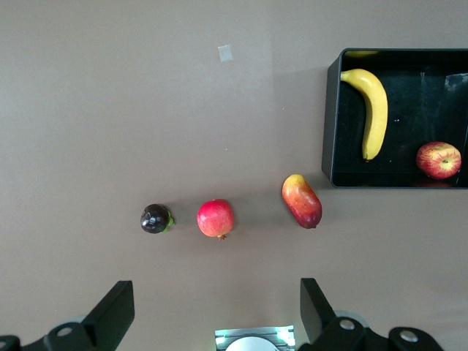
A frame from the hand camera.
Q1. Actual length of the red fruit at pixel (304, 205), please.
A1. 112 mm.

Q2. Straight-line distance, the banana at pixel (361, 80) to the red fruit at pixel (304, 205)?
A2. 266 mm.

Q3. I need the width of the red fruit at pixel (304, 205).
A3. 58 mm.

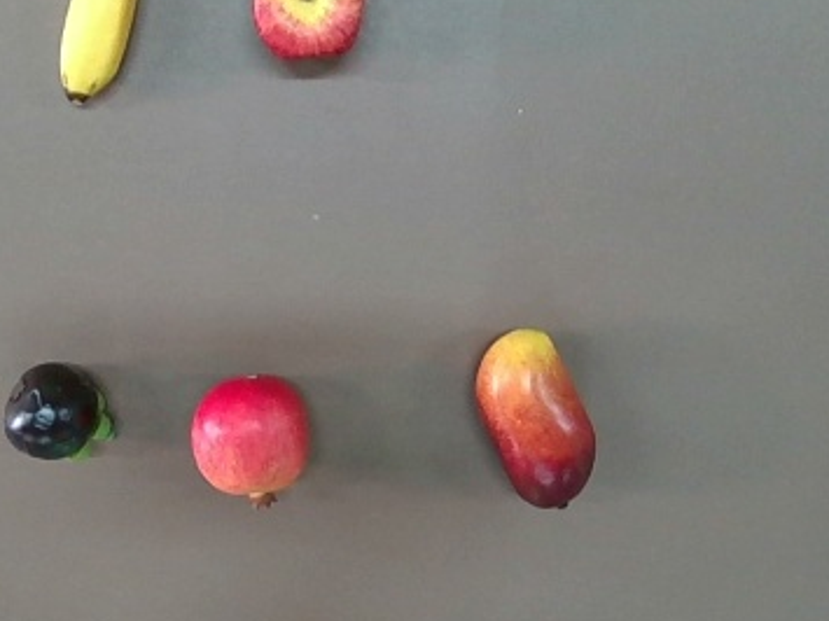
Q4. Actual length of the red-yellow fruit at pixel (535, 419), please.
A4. 111 mm.

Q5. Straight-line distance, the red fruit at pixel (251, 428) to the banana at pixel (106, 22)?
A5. 258 mm.

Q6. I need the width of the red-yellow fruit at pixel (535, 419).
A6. 60 mm.

